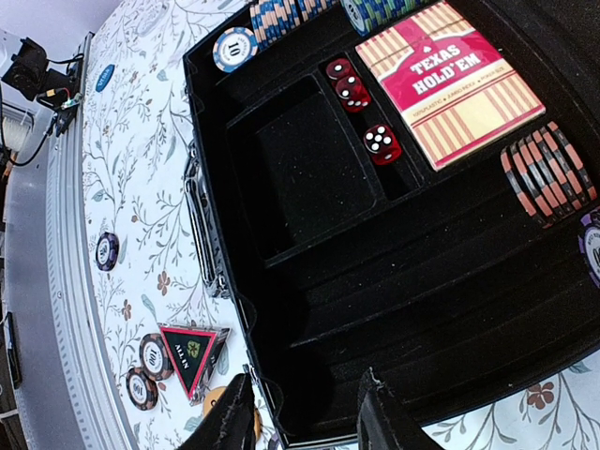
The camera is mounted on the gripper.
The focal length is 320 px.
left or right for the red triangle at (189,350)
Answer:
left
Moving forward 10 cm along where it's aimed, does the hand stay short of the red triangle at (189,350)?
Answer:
no
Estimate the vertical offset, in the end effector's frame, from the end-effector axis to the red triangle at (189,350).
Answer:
7.8 cm down
